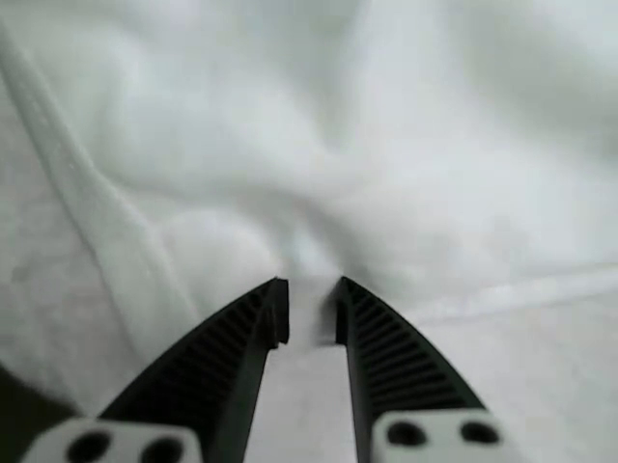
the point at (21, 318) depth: 131 mm
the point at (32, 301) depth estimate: 130 mm
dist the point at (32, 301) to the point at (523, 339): 142 mm
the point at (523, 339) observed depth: 125 mm
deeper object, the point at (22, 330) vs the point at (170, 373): the point at (22, 330)
